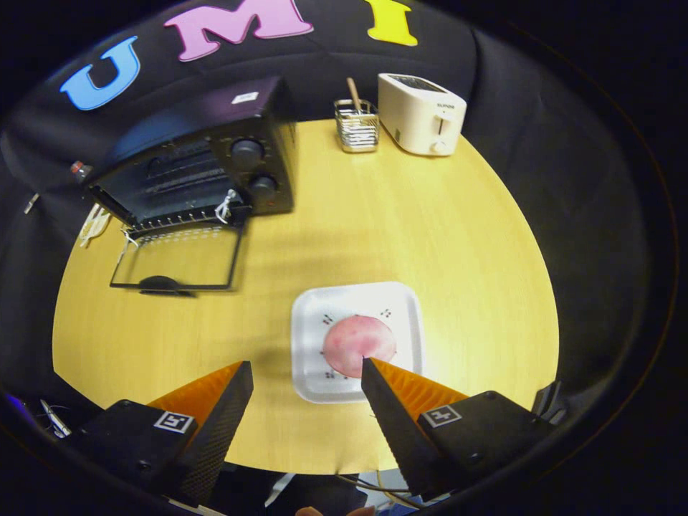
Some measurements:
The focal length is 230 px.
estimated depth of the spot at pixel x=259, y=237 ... 346mm
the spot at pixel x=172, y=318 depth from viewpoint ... 271mm
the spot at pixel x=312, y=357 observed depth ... 252mm
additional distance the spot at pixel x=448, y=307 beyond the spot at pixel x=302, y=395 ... 65mm
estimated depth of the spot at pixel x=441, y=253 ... 330mm
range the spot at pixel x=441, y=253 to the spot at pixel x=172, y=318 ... 431mm
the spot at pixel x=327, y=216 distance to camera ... 366mm
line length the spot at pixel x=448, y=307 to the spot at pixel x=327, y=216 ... 241mm
